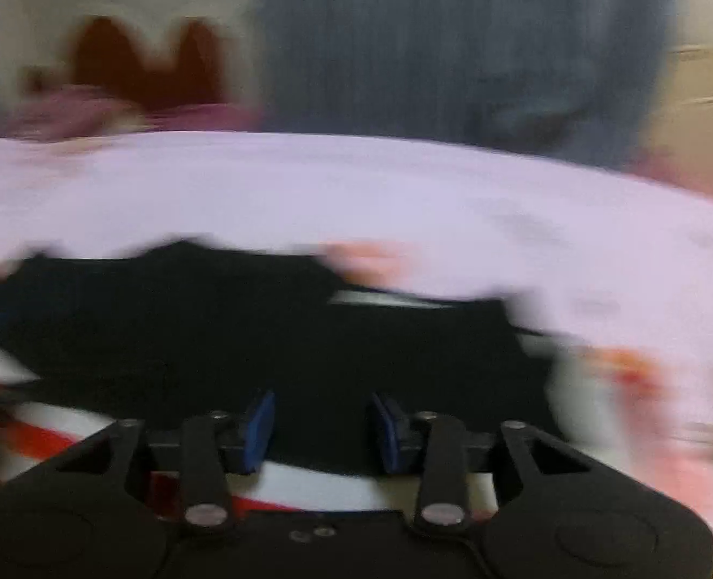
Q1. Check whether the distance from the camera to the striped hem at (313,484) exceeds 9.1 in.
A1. no

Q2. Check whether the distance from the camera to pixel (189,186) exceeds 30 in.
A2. no

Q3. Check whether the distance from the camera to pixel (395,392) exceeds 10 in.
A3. no

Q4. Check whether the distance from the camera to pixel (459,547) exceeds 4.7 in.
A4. no

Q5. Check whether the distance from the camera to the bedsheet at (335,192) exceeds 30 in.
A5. no

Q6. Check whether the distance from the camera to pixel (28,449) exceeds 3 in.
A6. yes

